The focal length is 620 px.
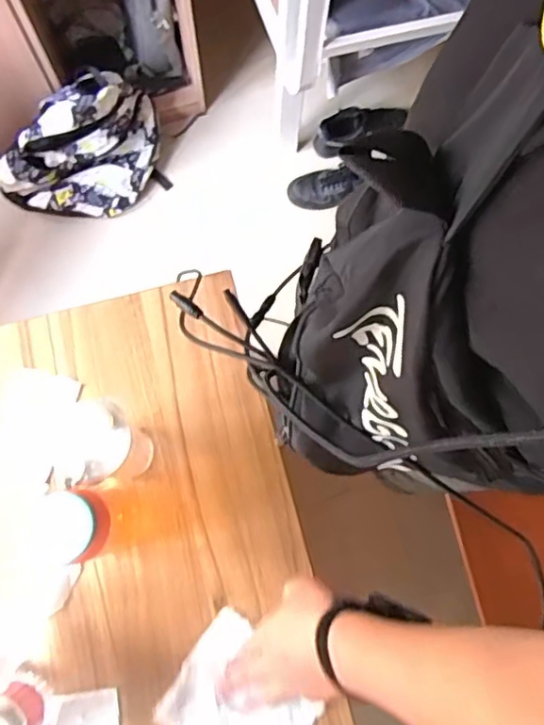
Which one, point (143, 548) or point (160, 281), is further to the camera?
point (160, 281)

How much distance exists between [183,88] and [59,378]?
1.203 meters

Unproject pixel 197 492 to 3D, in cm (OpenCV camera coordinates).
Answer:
(-8.7, 14.8, 74.0)

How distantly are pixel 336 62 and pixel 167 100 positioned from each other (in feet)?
1.992

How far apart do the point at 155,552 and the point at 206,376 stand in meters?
0.208

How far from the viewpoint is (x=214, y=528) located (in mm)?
734

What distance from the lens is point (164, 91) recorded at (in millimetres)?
1648

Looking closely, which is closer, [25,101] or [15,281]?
[25,101]

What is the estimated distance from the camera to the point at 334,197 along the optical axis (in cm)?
158.3

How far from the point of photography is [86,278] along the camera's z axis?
65.84 inches

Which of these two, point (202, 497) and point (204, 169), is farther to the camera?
point (204, 169)

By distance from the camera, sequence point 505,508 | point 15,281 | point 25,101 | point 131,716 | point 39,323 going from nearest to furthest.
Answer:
point 505,508, point 131,716, point 39,323, point 25,101, point 15,281

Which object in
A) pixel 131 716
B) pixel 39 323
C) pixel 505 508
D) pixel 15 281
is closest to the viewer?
pixel 505 508

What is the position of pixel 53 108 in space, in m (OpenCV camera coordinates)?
(-0.489, -0.568, 1.320)

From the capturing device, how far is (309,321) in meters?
0.403

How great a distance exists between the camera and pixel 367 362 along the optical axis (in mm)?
434

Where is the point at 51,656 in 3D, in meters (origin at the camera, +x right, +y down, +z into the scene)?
(-0.237, 0.312, 0.704)

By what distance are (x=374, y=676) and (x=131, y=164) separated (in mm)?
1406

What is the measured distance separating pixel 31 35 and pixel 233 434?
3.507 ft

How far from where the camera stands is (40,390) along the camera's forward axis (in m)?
0.757

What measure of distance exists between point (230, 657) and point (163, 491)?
0.619 ft

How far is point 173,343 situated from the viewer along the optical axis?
78.1 cm

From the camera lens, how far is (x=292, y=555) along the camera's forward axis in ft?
2.385
